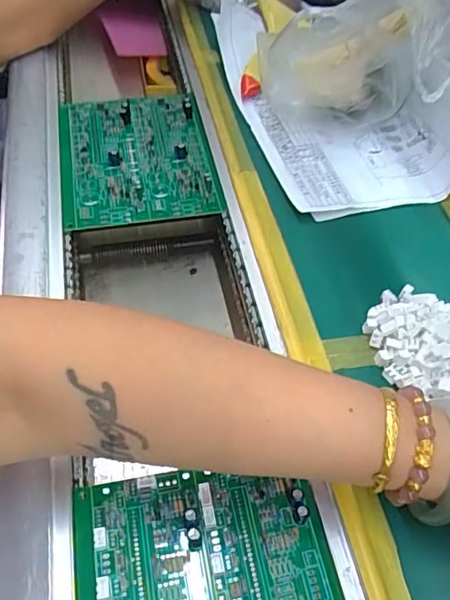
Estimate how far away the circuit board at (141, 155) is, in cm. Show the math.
Opposite edges: (60, 163), (213, 163)
True size: about 14.1 cm
Size in the image = 213 - 60 = 153 px
Focal length: about 530 px
Distance = focal length * true size / size in the image = 530 * 14.1 / 153 = 48.8 cm
